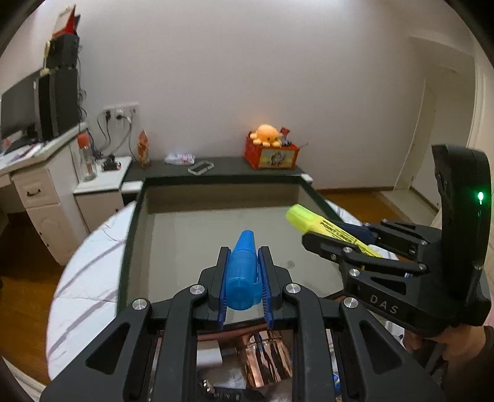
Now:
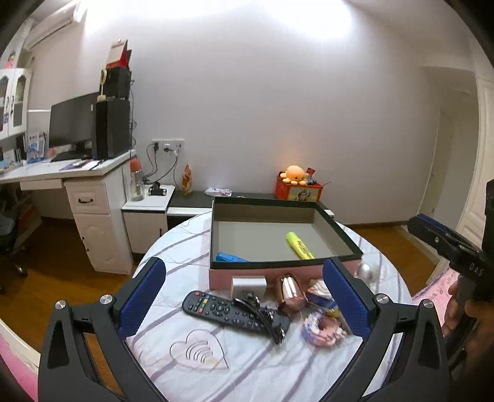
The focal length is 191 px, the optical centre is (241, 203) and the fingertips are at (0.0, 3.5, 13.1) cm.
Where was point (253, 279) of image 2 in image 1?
[201, 350]
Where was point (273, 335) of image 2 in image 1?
out of view
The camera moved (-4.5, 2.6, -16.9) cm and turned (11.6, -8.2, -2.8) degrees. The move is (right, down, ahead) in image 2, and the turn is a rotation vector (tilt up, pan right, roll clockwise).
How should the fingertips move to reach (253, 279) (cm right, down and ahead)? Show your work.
Match in image 1: (201, 350)
Lens distortion: too large to triangulate
Depth by eye ~ 26.4 cm
Right of the camera ~ 1.8 cm
Down from the camera ~ 11.1 cm
From the fingertips = (right, down, depth) - fingertips = (1.8, 11.1, 26.4) - (0.0, 3.5, 13.1) = (1.8, 7.6, 13.3) cm
Would closing now pinch that exact spot? no
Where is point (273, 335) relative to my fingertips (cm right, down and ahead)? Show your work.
Match in image 1: out of view, so can't triangulate
Depth by eye ~ 19.7 cm
Right of the camera ~ 4.1 cm
Down from the camera ~ 16.8 cm
From the fingertips = (right, down, depth) - fingertips = (4.1, 16.8, 19.7) - (0.0, 3.5, 13.1) = (4.1, 13.3, 6.6) cm
Would closing now pinch that exact spot? no
